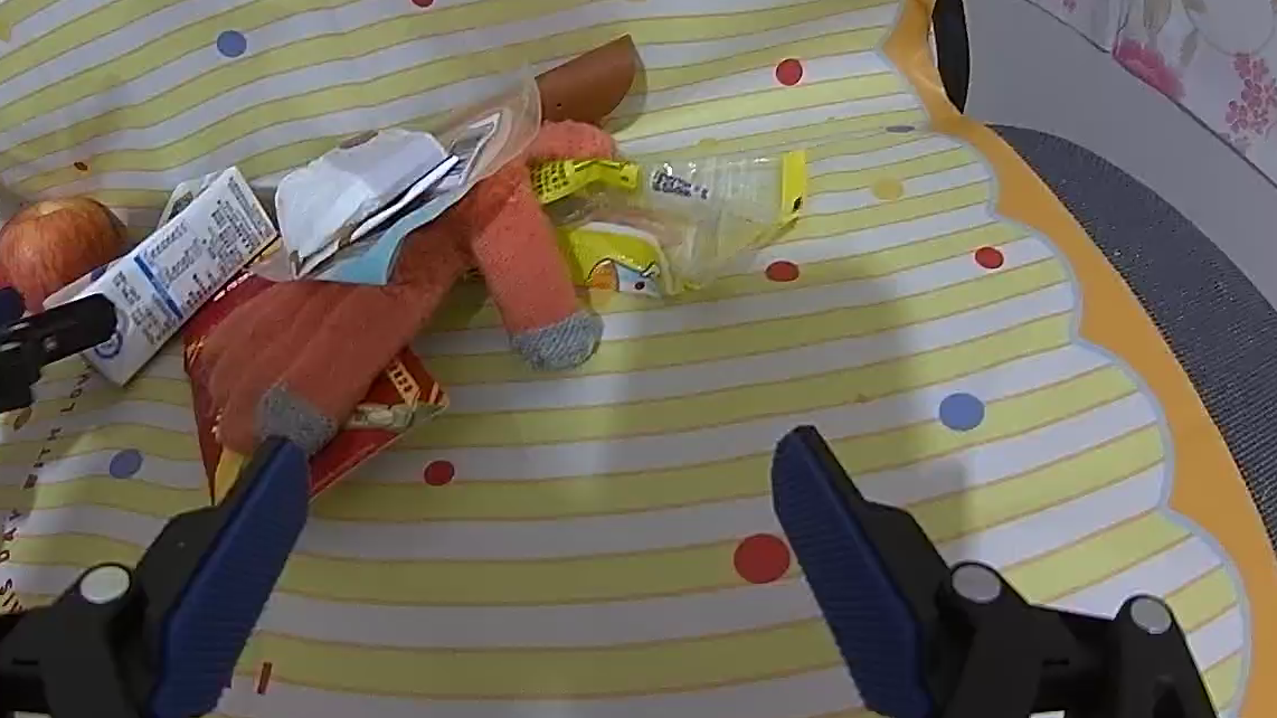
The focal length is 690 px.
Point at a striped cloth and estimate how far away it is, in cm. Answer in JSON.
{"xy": [540, 632], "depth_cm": 16.1}
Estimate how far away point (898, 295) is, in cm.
22.1
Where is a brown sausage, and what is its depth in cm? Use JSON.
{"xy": [596, 73], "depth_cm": 30.8}
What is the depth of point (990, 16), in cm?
52.1
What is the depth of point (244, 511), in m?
0.09
